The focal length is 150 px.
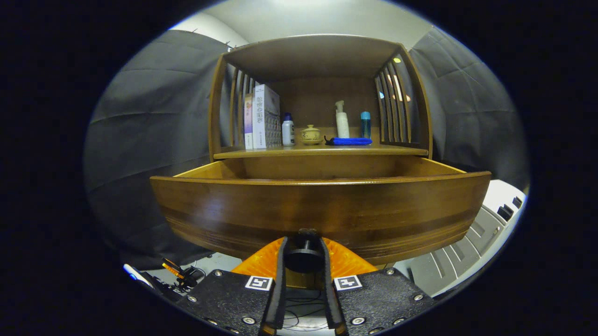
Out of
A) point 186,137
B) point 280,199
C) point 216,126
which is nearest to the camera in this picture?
point 280,199

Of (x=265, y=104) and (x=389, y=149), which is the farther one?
(x=265, y=104)

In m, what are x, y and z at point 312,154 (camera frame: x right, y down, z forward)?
(0.020, -0.046, 0.311)

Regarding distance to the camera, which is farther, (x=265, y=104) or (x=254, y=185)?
(x=265, y=104)

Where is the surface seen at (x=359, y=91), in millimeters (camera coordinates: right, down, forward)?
(257, -425, 558)

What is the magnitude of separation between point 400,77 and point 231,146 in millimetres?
595

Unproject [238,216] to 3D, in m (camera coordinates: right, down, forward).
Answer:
(-0.073, 0.056, 0.158)

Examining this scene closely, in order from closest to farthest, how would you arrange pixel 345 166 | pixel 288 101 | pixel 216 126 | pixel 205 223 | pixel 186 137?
pixel 205 223
pixel 216 126
pixel 345 166
pixel 288 101
pixel 186 137

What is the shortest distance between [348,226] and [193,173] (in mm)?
301

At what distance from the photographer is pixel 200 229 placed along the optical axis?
6.83 inches

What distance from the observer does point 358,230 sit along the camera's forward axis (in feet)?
0.485

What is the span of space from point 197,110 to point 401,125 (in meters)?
1.103

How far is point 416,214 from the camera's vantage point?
137 mm

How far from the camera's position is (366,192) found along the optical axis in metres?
0.137

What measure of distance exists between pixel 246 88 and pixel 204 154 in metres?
0.575

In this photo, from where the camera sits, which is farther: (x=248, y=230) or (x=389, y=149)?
(x=389, y=149)

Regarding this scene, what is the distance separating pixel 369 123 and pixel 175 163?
0.987m

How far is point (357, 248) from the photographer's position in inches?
6.02

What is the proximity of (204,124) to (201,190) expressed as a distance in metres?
0.919

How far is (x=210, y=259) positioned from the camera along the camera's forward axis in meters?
0.855

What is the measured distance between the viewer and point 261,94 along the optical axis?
0.417 m

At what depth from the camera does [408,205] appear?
0.443ft

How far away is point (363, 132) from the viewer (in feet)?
1.740
